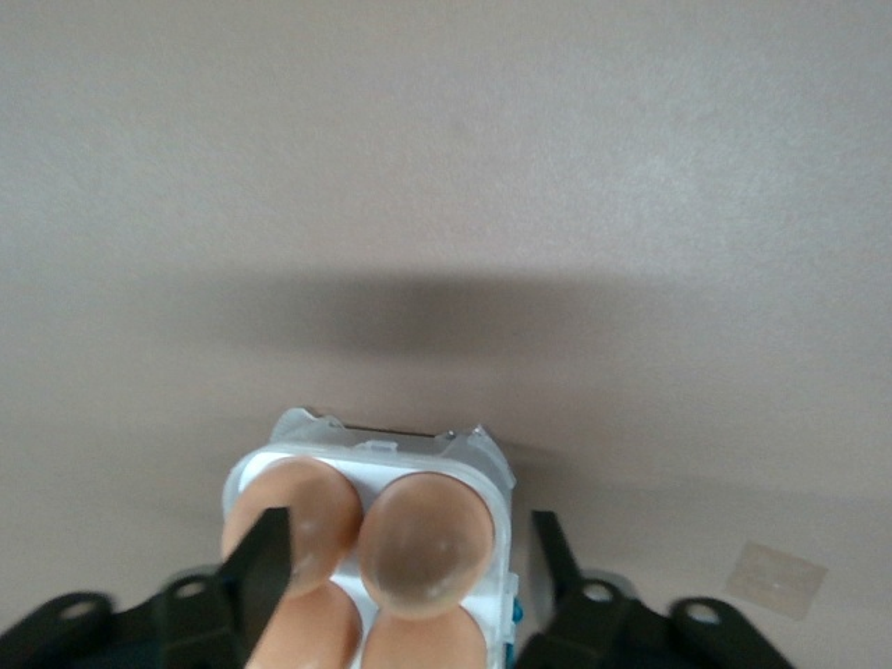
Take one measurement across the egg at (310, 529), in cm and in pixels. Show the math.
Physical span ~ 3.7 cm
Edge pixels: (242, 491), (348, 551)
Span in the image = sqrt((348 - 242)**2 + (551 - 491)**2) = 122 px
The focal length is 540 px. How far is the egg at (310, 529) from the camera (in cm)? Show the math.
Depth = focal length * physical span / span in the image = 540 * 3.7 / 122 = 16.4 cm
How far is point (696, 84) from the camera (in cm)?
17.6
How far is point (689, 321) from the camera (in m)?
0.188
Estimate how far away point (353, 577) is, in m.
0.177
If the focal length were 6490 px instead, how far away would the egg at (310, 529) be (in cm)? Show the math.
Depth = focal length * physical span / span in the image = 6490 * 3.7 / 122 = 196.8 cm
